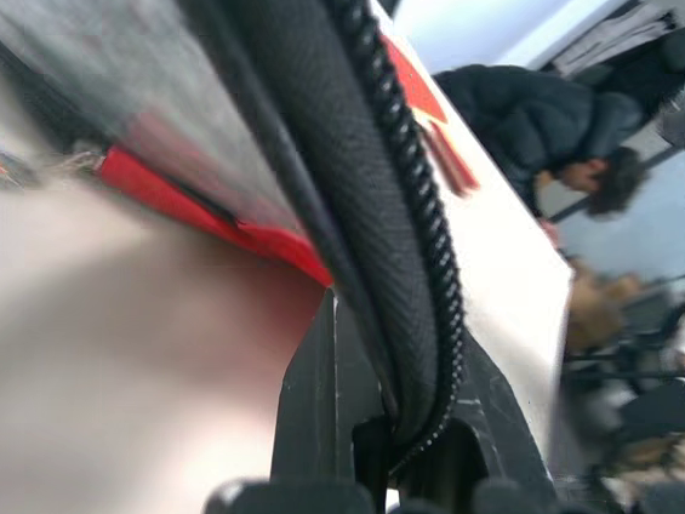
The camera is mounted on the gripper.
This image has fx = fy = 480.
Q1. How far apart, point to point, are the spot at pixel column 503, row 394 and the spot at pixel column 529, row 252? Answer in cm.
A1. 58.5

Q2. Need the farther of the spot at pixel column 529, row 252 and the spot at pixel column 183, row 283 from the camera.
A2. spot at pixel column 529, row 252

Q3. Estimate the distance from the camera to the spot at pixel column 503, row 394. Answer in cm.
A3. 6.8

Q4. Is the spot at pixel column 28, row 323 in front of the spot at pixel column 74, row 167, as seen from the camera? True or false?
A4. True

Q5. Is the spot at pixel column 148, row 223 at a shallower depth than the spot at pixel column 554, row 304? True or false?
A5. True

